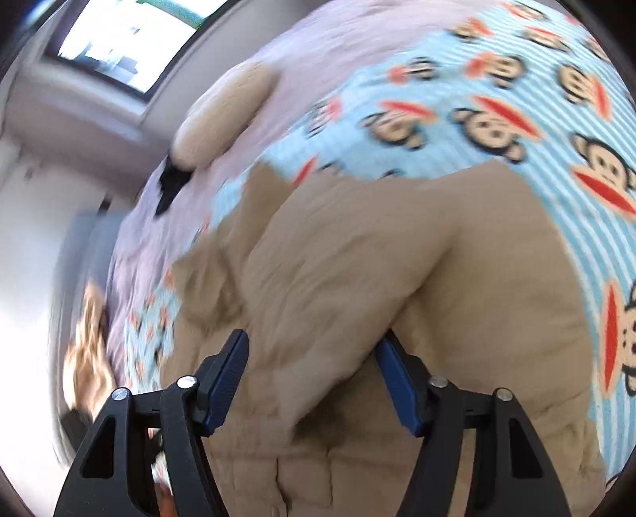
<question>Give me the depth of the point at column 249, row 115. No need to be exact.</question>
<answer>0.45 meters.</answer>
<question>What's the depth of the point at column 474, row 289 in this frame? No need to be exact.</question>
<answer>0.11 meters.</answer>
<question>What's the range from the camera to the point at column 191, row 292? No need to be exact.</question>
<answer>0.25 meters.</answer>
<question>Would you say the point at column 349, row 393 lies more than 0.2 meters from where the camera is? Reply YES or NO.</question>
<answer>NO.</answer>
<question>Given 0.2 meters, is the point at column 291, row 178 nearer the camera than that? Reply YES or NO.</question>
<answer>NO.</answer>
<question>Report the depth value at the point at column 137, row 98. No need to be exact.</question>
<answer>1.09 meters.</answer>
